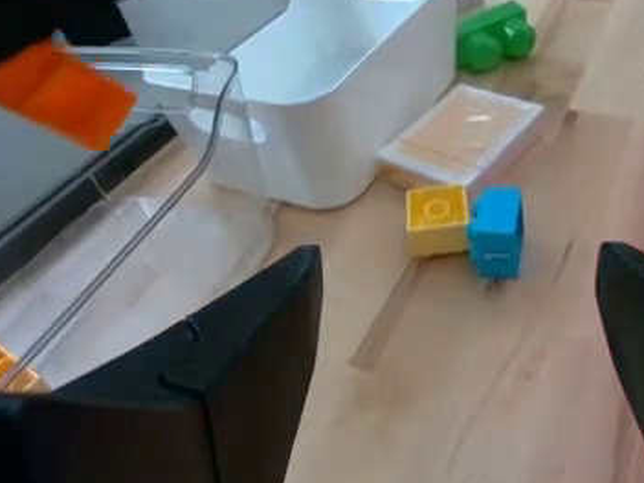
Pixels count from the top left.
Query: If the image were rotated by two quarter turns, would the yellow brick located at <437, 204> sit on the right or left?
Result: left
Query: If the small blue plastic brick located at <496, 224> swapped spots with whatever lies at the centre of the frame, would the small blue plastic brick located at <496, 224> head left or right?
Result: left
